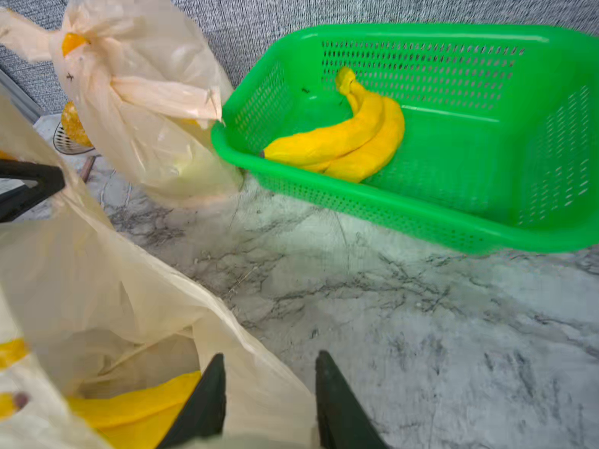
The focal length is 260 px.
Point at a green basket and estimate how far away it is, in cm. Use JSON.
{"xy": [511, 169], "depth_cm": 31.1}
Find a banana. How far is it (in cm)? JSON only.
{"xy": [307, 148], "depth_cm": 29.5}
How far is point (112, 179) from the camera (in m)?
0.485
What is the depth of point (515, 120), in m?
0.325
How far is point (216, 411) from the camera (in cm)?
7.8
